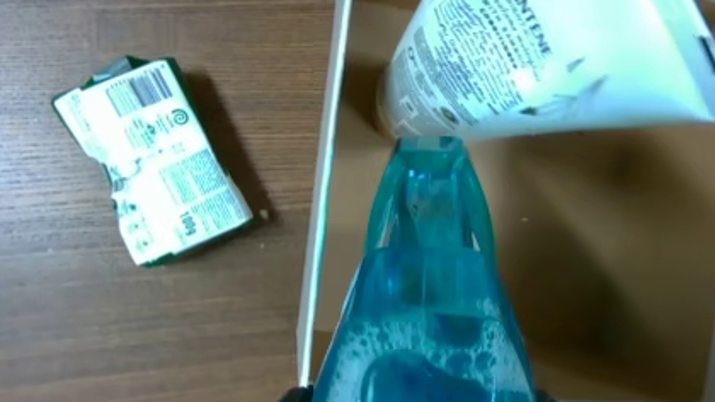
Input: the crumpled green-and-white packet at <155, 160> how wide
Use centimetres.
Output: 4.6cm.
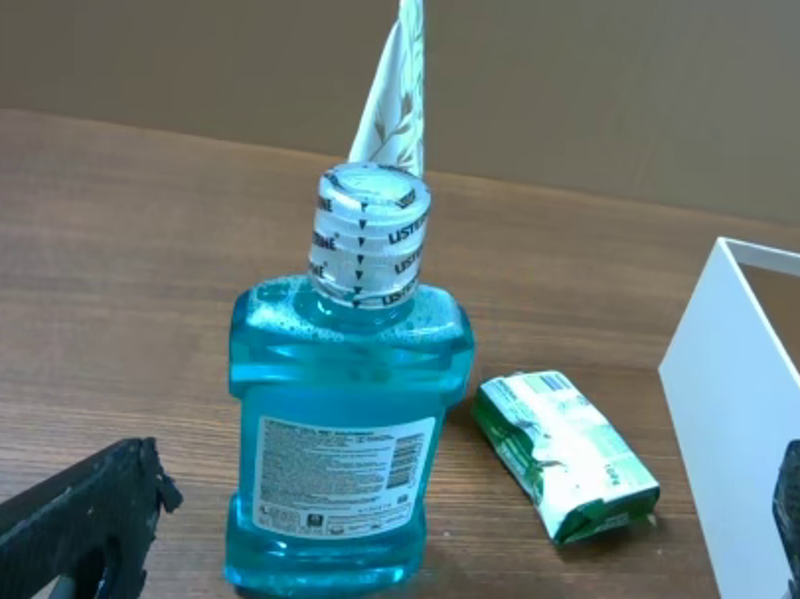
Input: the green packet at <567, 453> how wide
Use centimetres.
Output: 5.5cm.
